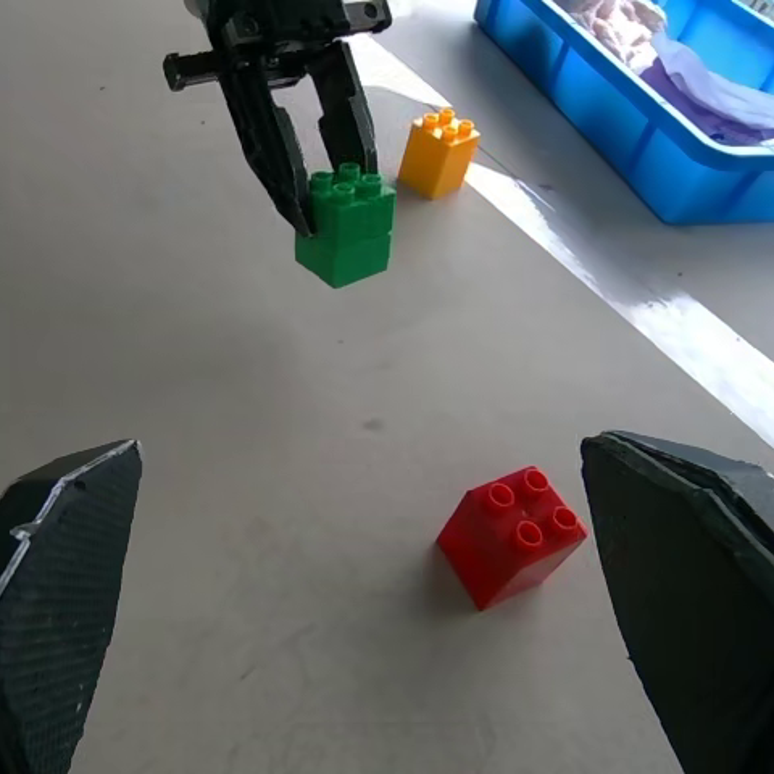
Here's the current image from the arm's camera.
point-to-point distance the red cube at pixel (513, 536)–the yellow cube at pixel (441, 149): 23.9 cm
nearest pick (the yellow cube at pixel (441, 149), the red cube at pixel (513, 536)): The red cube
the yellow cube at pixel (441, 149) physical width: 3.9 cm
